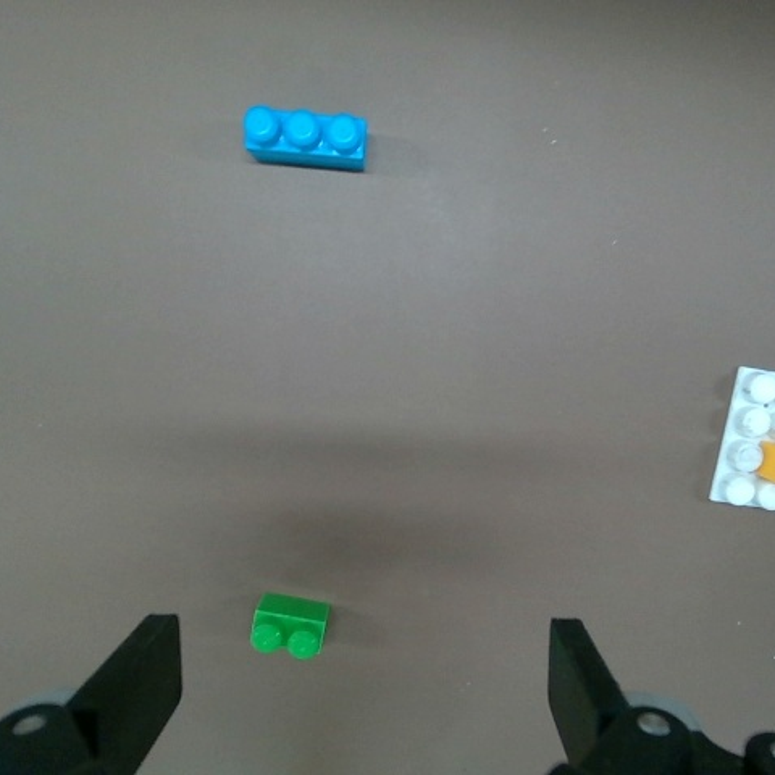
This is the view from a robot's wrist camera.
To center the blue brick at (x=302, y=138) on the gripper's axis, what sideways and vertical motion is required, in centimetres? left 7.0 and up 22.9
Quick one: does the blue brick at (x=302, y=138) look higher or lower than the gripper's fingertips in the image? higher
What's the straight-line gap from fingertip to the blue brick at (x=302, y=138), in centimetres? 40.9
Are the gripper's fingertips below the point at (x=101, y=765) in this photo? no
